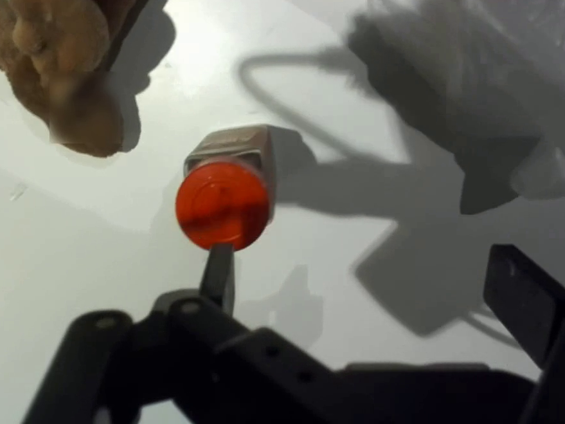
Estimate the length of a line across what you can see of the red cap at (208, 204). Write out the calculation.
True size ≈ 3.4 cm
Opposite edges: (175, 204), (269, 204)
Size in pixels = 269 − 175 = 94 px
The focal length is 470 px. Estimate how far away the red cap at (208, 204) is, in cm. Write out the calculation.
Depth = focal length × true size / size in pixels = 470 × 3.4 / 94 = 17.0 cm
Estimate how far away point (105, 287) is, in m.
0.352
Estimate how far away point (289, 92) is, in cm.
30.4
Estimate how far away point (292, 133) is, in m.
0.312
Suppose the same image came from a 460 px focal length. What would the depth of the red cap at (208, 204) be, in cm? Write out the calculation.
Depth = focal length × true size / size in pixels = 460 × 3.4 / 94 = 16.6 cm
